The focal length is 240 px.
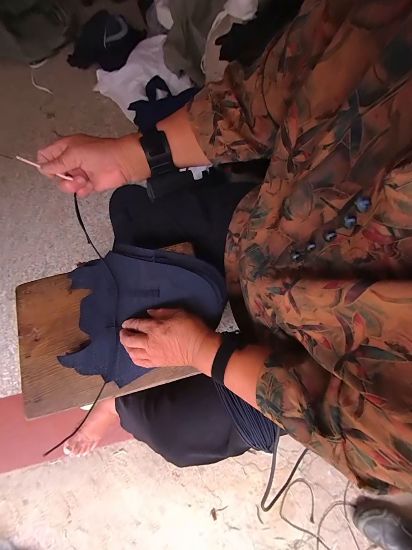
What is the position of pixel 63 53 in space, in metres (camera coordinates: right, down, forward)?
(-0.636, -0.989, 1.056)

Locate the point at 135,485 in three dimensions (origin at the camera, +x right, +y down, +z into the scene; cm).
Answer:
(-21.8, 65.0, 73.0)

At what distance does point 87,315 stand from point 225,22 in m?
0.841

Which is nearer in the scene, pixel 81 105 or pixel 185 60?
pixel 185 60

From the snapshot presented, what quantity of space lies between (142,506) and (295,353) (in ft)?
2.617

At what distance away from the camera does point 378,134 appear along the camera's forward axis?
173 millimetres

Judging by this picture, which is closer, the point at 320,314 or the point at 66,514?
the point at 320,314

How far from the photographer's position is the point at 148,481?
0.729 metres

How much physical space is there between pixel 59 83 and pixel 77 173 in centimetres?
111.4

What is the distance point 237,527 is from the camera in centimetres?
72.2

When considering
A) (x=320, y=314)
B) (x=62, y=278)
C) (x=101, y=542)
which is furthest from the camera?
(x=101, y=542)

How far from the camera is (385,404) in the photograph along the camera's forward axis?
155 mm

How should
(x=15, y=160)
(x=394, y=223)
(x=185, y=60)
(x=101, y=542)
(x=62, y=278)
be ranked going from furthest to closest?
(x=15, y=160)
(x=185, y=60)
(x=101, y=542)
(x=62, y=278)
(x=394, y=223)

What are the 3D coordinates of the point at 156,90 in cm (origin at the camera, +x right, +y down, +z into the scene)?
(-19.2, -71.4, 91.5)

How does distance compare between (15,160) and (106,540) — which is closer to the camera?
(106,540)

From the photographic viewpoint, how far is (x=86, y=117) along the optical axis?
101.4 cm

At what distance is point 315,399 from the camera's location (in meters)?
0.252

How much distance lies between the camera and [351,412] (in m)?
0.209

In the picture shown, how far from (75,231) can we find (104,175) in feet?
2.244

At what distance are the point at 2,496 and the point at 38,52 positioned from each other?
1.667 meters

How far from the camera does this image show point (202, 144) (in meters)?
0.332

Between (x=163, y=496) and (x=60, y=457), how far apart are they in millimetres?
342

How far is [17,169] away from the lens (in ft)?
3.308
